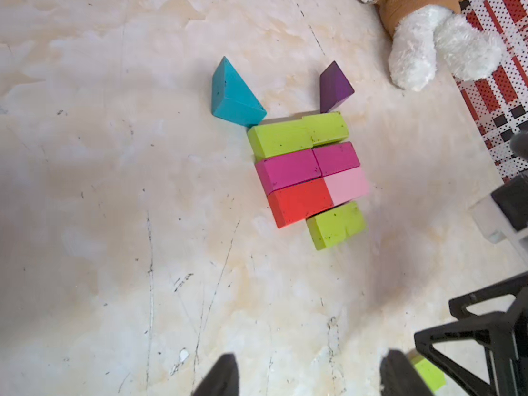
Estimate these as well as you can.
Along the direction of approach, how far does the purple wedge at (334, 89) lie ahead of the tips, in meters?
0.303m
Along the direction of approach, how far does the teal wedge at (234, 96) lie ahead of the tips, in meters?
0.210m
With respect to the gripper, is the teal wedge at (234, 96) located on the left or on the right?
left
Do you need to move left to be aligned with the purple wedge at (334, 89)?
no
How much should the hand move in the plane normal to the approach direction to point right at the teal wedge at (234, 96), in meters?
0.063m left, 0.030m up
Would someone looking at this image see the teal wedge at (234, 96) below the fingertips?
no
